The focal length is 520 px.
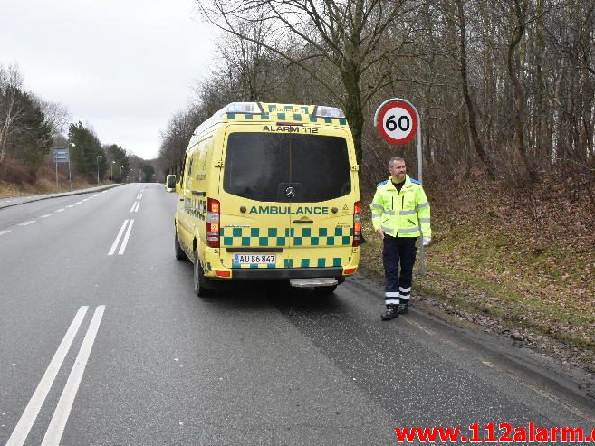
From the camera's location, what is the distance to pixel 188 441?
316cm

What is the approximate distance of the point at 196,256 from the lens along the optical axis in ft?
23.4

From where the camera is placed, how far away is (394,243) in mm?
6230

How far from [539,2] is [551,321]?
1083cm

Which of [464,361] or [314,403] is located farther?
[464,361]

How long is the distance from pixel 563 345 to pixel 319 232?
285 cm

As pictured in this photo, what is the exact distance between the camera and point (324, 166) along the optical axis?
21.3ft

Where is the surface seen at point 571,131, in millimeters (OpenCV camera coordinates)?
(6483, -2162, 12424)

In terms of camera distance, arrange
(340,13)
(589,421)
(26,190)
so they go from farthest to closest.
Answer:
(26,190), (340,13), (589,421)

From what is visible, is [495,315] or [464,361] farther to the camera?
[495,315]

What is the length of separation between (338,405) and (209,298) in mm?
3659

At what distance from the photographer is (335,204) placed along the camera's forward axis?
21.2 feet

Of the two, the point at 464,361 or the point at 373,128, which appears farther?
the point at 373,128

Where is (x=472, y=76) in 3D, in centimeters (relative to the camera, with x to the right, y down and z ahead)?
(670, -563, 2011)

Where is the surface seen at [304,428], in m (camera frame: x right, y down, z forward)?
(0.05, 1.32, 3.34)

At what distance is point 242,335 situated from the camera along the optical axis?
5.39 meters

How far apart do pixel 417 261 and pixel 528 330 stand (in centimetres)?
448

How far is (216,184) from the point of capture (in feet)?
20.4

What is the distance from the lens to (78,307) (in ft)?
21.2

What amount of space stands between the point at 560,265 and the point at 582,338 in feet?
13.9

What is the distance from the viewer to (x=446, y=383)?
411 centimetres

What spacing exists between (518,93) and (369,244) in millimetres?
6462

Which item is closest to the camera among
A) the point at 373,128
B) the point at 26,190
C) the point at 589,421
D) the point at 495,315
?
the point at 589,421
